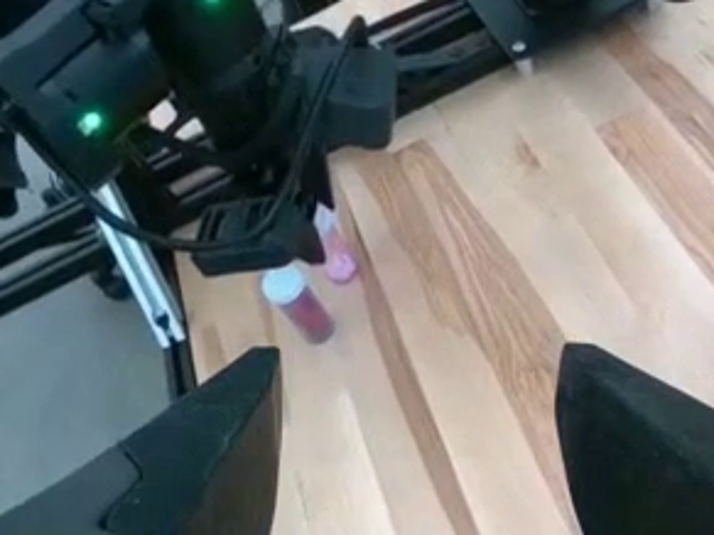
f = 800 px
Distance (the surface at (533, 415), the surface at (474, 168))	19 centimetres
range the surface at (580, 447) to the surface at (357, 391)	40 centimetres
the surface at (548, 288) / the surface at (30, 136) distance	31 centimetres
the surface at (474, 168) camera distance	56 centimetres
